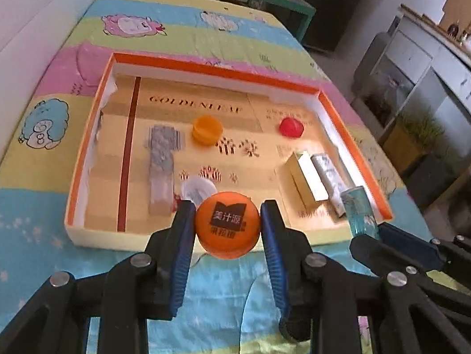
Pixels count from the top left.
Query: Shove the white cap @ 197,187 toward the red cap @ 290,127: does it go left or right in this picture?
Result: right
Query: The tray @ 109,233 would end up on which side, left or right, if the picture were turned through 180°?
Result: right
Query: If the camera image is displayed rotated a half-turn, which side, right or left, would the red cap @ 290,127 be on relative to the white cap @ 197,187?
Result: left
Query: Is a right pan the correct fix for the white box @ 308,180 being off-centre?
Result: yes
